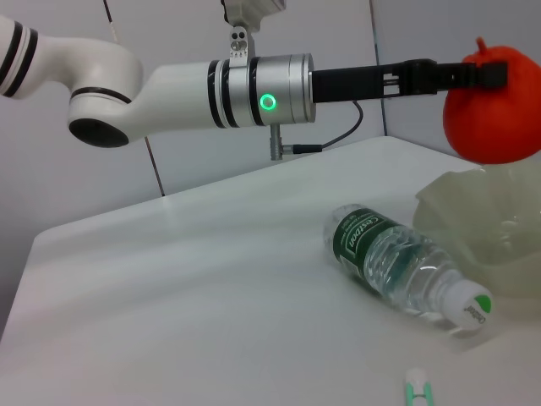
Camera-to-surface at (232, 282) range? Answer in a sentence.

It's about 20.1 inches away.

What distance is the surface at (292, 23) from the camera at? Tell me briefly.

Estimated at 31.2 inches.

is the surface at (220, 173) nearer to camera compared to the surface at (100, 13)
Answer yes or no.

no

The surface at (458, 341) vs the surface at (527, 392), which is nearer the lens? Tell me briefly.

Should be the surface at (527, 392).

